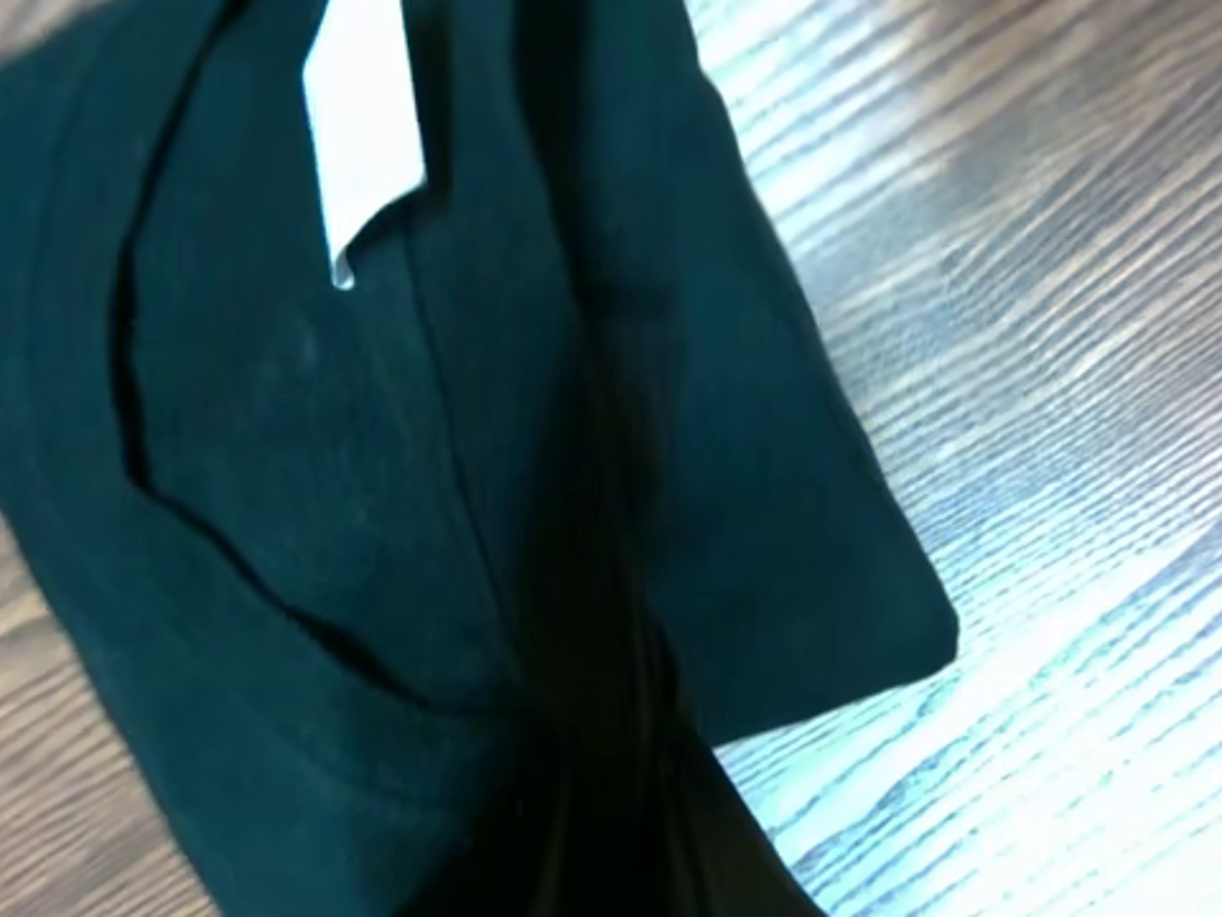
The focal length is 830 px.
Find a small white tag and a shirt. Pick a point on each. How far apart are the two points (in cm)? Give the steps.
Small white tag: at (365, 115), depth ≈ 19.7 cm
Shirt: at (388, 459), depth ≈ 21.1 cm
Gap across the image ≈ 8.2 cm
Depth gap = 21.1 - 19.7 = 1.4 cm
Total distance = sqrt(gap across the image^2 + depth gap^2) = sqrt(8.2^2 + 1.4^2) = 8.3 cm
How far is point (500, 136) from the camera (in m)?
0.193
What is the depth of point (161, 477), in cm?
22.0
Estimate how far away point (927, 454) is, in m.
0.204
